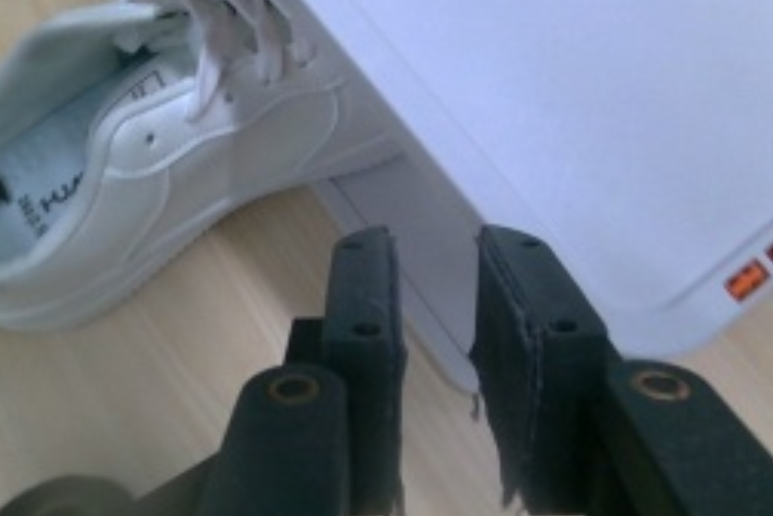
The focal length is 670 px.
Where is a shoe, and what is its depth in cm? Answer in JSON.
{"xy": [164, 109], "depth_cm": 22.6}
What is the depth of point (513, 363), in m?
0.084
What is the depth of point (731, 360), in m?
0.304
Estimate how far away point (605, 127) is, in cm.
14.7
